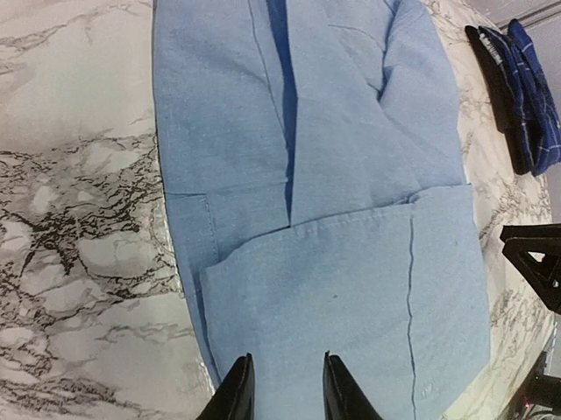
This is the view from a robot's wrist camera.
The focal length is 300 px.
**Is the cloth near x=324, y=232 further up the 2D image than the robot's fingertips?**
Yep.

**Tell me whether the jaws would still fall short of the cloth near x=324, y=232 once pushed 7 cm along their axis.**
Yep

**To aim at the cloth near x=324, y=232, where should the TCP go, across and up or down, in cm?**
Lining up the fingers on the cloth near x=324, y=232 means moving them 2.1 cm right and 0.9 cm up.

